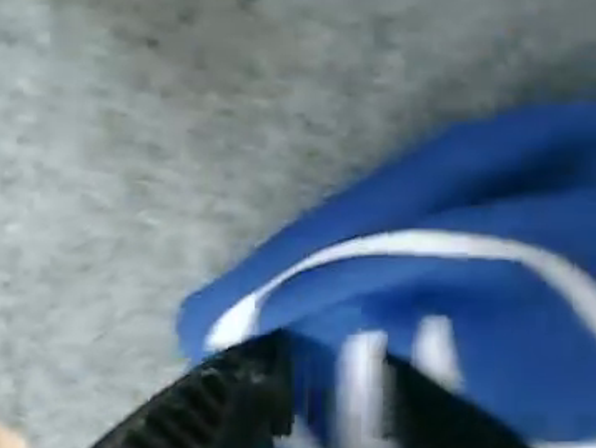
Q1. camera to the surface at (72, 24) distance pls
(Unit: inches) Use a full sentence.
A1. The surface at (72, 24) sits 4.6 inches from the camera.

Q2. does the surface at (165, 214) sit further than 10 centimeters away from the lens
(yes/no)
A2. Yes

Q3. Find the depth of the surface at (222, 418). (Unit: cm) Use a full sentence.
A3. In camera coordinates, the surface at (222, 418) has a depth of 10.9 centimeters.

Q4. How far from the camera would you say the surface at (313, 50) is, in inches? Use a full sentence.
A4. The distance between the lens and the surface at (313, 50) is 4.2 inches.

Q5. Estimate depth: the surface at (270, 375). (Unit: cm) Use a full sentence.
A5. Looking through the camera, the surface at (270, 375) is about 12.1 centimeters away.

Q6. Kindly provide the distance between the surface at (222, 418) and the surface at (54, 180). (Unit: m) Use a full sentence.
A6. The surface at (54, 180) lies at a distance from the surface at (222, 418) of about 0.054 meters.

